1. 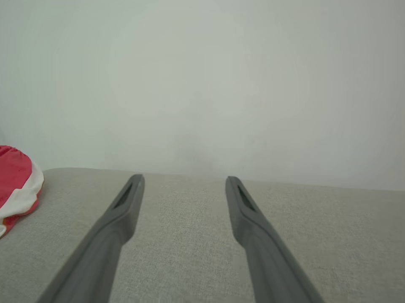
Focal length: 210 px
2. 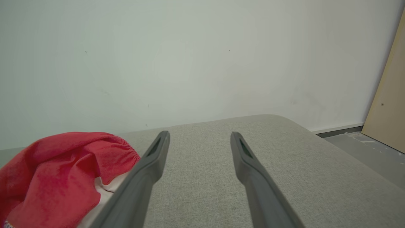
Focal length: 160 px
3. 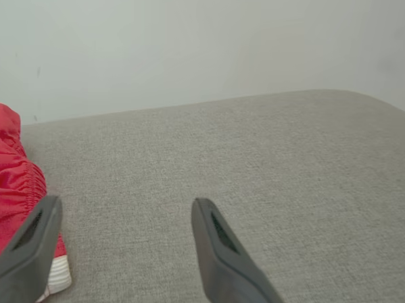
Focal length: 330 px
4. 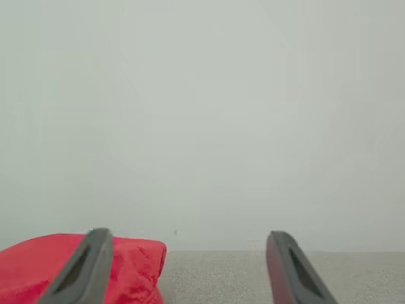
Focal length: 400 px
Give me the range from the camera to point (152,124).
0.686m
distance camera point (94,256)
0.093m
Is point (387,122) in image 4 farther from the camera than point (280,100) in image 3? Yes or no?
yes
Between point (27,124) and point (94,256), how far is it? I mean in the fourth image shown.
0.681m
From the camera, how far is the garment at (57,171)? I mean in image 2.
0.186m
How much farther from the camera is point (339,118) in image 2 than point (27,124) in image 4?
0.247m
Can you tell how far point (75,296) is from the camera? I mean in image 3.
0.164m
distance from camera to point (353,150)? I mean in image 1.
0.588m
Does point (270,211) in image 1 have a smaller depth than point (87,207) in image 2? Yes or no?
no
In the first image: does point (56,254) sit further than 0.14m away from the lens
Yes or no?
yes
